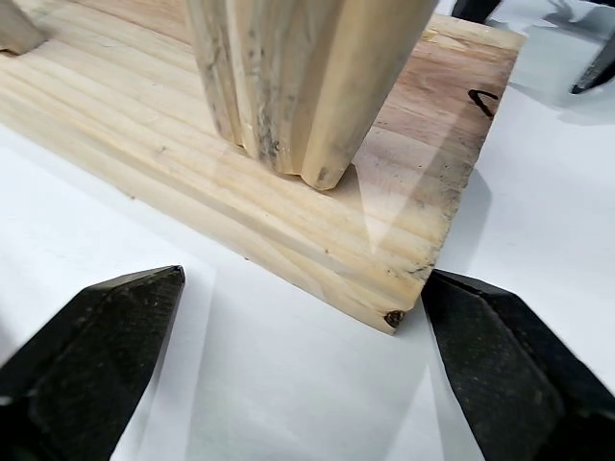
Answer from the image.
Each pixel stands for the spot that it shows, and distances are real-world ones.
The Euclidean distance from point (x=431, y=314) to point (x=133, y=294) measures 8.6 centimeters.
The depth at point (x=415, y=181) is 8.9 centimeters.
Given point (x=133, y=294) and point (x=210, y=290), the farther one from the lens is point (x=210, y=290).
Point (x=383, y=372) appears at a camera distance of 8.7 centimeters.
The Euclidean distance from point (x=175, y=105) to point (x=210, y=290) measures 6.5 centimeters.
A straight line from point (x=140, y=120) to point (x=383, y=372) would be 11.3 centimeters long.
